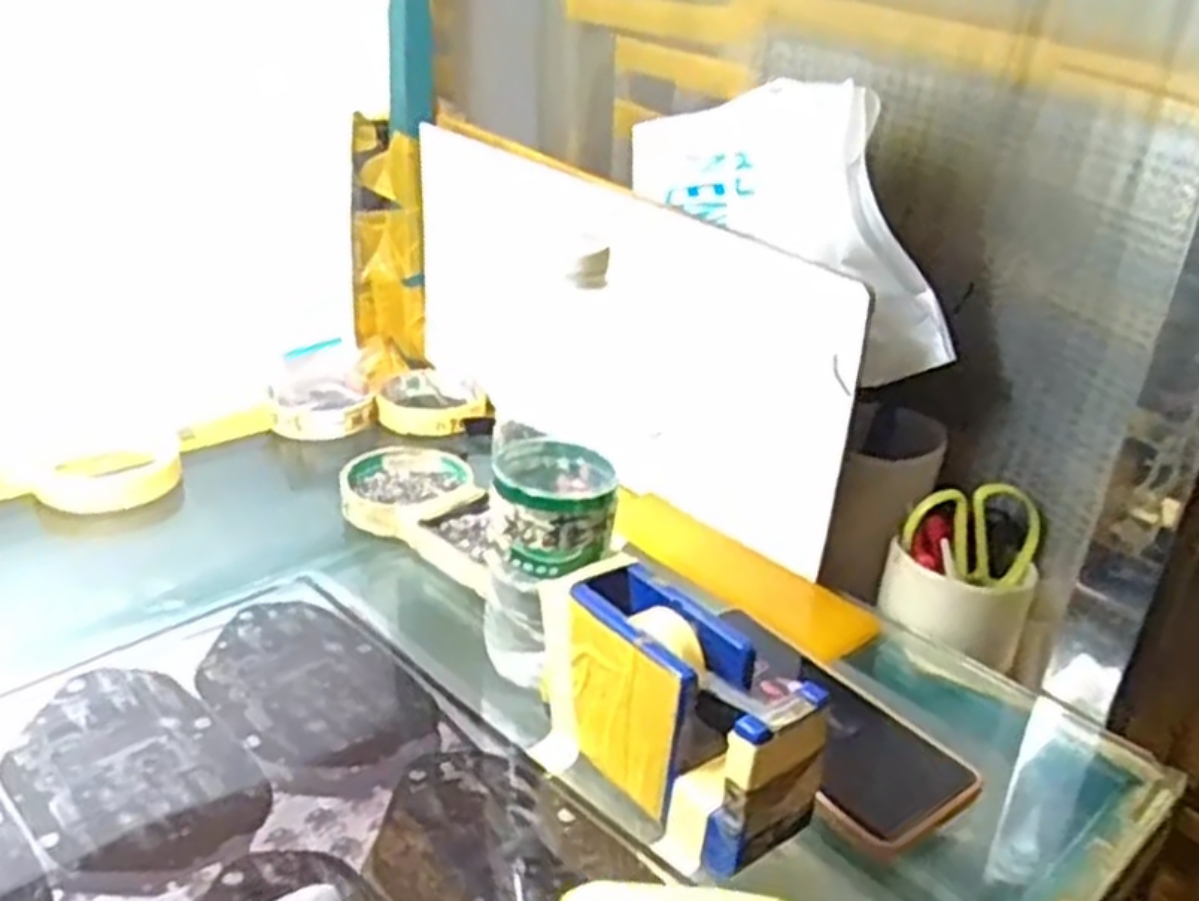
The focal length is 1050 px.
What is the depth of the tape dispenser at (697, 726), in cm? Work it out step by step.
Endpoints: (682, 592), (682, 872)
True size: about 12.1 cm
Apparent size = 872 - 592 = 280 px
Distance = focal length * true size / apparent size = 1050 * 12.1 / 280 = 45.4 cm
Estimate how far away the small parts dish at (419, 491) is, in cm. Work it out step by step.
Endpoints: (338, 491), (481, 491)
True size: about 9.4 cm
Apparent size = 481 - 338 = 143 px
Distance = focal length * true size / apparent size = 1050 * 9.4 / 143 = 69.0 cm
